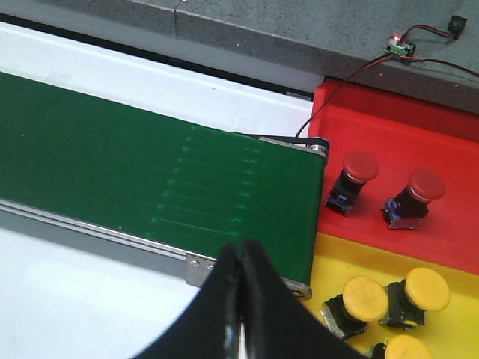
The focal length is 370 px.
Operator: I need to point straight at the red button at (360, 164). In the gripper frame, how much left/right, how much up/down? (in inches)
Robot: The gripper should go 4.9 in right and 2.4 in down.
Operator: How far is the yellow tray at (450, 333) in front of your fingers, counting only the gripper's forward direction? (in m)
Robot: Roughly 0.196 m.
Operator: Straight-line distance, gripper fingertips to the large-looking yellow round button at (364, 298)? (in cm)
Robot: I estimate 22.6 cm.
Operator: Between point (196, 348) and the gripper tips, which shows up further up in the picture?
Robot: The gripper tips are further up in the picture.
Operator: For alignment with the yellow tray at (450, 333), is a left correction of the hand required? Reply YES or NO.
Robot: NO
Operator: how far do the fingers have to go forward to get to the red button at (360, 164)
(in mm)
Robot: Still 270 mm.
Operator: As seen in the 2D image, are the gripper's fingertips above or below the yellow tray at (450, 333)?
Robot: The gripper's fingertips appear above the yellow tray at (450, 333) in the 2D image.
